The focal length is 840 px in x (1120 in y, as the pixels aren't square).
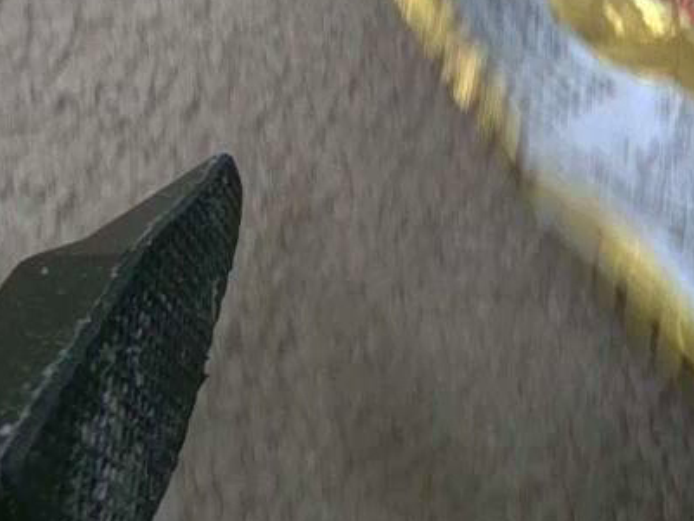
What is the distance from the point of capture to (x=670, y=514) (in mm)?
128

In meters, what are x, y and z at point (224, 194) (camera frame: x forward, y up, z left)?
(0.122, 0.007, 0.016)

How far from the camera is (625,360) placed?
0.442ft

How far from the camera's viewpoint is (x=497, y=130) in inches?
5.68

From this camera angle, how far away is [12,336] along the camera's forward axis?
93 millimetres

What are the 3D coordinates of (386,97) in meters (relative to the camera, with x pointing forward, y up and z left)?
(0.152, 0.022, -0.007)

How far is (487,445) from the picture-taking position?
133 mm

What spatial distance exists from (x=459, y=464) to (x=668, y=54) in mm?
61

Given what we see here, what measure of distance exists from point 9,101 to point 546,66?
92 mm

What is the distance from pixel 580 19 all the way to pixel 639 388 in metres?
0.047

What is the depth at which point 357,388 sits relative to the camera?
0.138m

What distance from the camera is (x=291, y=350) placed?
0.140 m

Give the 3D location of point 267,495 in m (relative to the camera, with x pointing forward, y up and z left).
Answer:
(0.134, -0.026, 0.011)

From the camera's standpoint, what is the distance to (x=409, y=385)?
13.7 centimetres

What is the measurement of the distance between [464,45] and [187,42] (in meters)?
0.050

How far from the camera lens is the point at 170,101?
155 mm

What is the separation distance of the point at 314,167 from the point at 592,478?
61 millimetres

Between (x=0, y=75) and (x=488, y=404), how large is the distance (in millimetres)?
94
